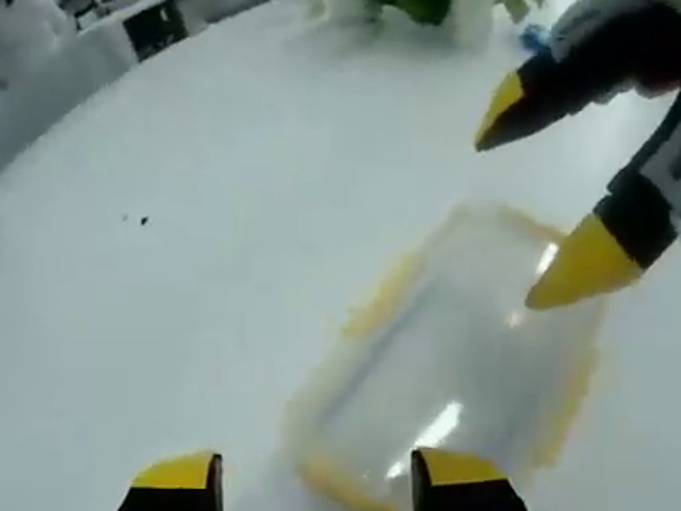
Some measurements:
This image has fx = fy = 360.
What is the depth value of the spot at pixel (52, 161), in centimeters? 48.7 cm
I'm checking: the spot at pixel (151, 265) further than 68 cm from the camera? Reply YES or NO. NO
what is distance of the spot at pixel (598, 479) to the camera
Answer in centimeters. 15.8 cm
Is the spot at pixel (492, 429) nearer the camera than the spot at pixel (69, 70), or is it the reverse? the spot at pixel (492, 429)
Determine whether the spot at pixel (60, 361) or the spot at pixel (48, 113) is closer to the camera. the spot at pixel (60, 361)
